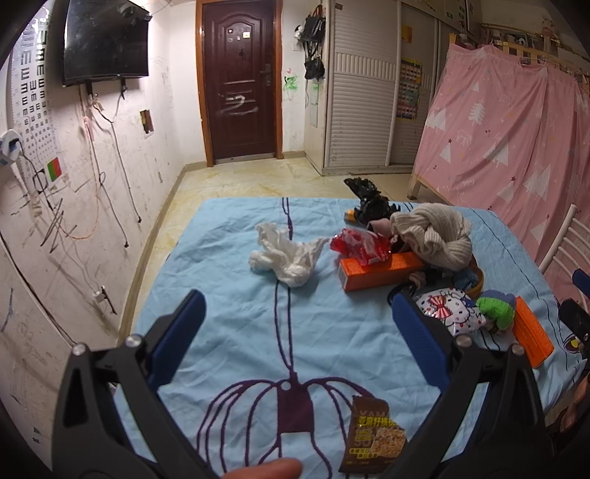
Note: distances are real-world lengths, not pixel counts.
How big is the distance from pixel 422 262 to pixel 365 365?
124mm

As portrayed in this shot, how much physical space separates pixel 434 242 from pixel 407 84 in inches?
96.75

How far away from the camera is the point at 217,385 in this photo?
137mm

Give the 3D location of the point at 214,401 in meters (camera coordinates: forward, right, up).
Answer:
(0.126, -0.063, -0.126)

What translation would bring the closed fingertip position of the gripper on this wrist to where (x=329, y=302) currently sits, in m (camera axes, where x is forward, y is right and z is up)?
(0.077, 0.030, -0.031)

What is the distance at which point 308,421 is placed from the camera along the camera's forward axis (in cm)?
11.9

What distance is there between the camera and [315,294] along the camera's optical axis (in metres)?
0.215

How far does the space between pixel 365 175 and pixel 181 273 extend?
2302mm

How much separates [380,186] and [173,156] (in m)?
2.094

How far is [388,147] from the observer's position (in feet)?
7.159

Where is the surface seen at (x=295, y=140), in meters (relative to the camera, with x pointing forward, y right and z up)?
(2.542, -0.033, 1.099)

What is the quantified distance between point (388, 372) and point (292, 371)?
0.256 feet

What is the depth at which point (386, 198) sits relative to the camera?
10.63 inches

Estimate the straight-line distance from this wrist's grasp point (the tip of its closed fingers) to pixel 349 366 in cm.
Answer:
8.5

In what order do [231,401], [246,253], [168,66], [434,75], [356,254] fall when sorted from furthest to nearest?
1. [434,75]
2. [168,66]
3. [246,253]
4. [356,254]
5. [231,401]

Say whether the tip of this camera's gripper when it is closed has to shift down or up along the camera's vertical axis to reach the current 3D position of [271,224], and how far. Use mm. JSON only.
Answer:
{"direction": "up", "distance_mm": 44}

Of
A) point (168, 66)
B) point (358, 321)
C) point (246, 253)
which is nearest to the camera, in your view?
point (358, 321)

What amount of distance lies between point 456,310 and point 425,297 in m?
0.036

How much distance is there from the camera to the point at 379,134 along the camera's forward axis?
81.51 inches

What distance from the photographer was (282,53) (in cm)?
184.5

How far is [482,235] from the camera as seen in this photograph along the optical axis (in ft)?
0.965

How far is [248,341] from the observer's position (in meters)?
0.169

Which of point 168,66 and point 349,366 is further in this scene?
point 168,66

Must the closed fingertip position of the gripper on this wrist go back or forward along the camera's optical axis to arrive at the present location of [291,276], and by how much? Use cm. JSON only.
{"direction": "forward", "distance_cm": 8.1}

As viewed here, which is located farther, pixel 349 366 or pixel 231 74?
pixel 231 74

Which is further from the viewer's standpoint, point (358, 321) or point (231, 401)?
point (358, 321)

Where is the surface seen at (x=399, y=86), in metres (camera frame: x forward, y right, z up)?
(1.807, 1.040, 1.499)
